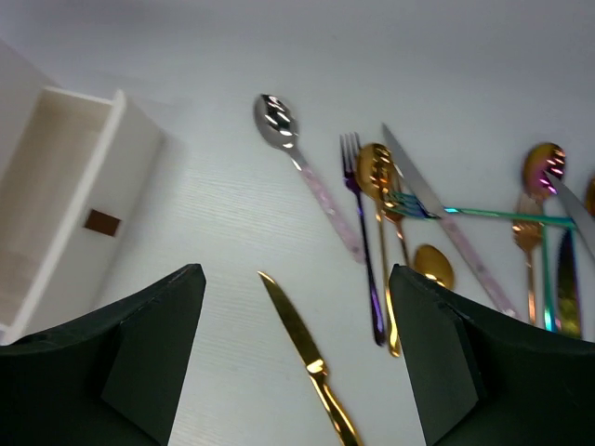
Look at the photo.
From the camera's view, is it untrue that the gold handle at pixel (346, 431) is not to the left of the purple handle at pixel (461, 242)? yes
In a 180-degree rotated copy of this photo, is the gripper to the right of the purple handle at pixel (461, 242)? yes
